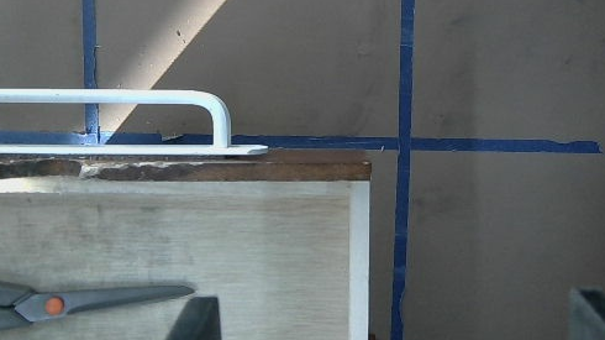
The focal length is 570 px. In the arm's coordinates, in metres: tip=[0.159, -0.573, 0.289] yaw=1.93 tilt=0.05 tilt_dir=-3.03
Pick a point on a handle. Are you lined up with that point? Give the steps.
Handle: pixel (220, 146)
Spot straight below the gripper: (371, 192)
Error right in the image ≈ -0.078 m
Error up in the image ≈ 0.025 m
Image right, in the arm's axes = (cos(yaw), sin(yaw)) = (cos(1.93), sin(1.93)) = (-0.352, 0.936)
Image up, in the arm's axes = (-sin(yaw), cos(yaw)) = (-0.936, -0.352)
Move = error right × image right + error up × image up = -0.078 × (-0.352, 0.936) + 0.025 × (-0.936, -0.352) = (0.004, -0.082) m
New position = tip + move = (0.159, -0.573) + (0.004, -0.082) = (0.163, -0.655) m
Length of the move = √(0.004² + (-0.082)²) = 0.082 m
Lined up (within 0.02 m)? 0.082 ≥ 0.02, so no
